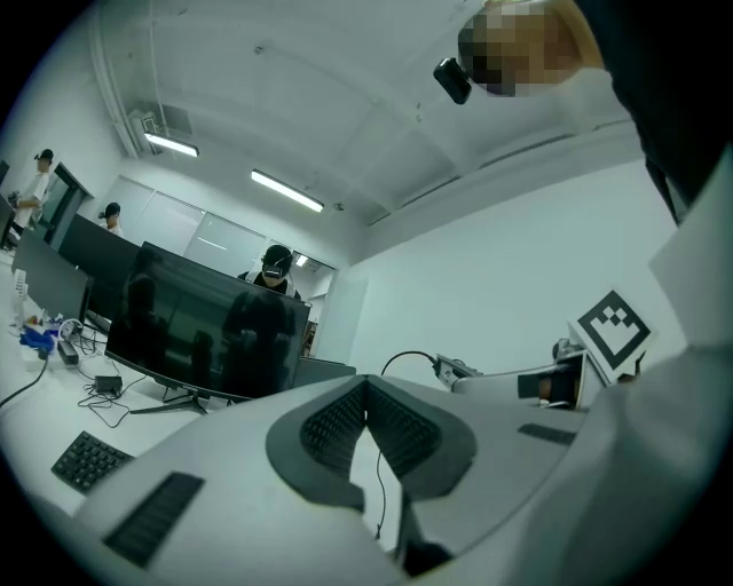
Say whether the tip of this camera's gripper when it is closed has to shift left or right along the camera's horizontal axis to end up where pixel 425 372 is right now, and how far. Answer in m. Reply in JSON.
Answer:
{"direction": "right", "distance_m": 0.506}

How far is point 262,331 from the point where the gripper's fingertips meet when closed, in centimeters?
50.3

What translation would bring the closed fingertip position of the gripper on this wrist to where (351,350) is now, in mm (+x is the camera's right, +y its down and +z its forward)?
(-220, 776, 2241)

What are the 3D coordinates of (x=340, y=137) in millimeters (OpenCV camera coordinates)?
(-353, -2153, 1922)

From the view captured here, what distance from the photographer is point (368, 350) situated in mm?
2070

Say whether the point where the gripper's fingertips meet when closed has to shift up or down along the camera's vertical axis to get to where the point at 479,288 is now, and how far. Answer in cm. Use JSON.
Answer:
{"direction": "up", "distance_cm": 7.7}

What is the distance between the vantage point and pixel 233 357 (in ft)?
1.357

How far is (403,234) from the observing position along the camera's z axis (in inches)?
102.49

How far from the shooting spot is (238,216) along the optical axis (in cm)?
237.6

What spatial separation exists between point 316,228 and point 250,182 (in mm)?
1523

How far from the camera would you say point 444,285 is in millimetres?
1503

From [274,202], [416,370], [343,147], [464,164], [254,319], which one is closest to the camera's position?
[254,319]

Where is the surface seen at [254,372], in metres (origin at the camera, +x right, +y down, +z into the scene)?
(-0.336, 0.244, 0.442)

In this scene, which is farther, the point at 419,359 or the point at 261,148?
the point at 261,148

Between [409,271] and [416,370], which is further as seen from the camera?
[409,271]

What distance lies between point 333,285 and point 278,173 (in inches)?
92.91

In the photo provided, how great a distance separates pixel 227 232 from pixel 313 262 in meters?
1.594

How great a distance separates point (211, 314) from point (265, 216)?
292.1cm

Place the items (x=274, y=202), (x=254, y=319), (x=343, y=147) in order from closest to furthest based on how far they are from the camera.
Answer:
(x=254, y=319)
(x=343, y=147)
(x=274, y=202)

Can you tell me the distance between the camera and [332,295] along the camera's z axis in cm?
320.1

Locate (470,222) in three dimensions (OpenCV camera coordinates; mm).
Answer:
(1005, -673, 1458)

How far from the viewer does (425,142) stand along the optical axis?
175.1 centimetres

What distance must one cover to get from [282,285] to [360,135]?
2.250 m

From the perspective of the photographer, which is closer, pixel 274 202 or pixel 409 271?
pixel 409 271

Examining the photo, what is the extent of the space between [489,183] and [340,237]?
2.656 meters

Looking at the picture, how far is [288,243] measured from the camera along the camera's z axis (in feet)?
9.241

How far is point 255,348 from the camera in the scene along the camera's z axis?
0.461 meters
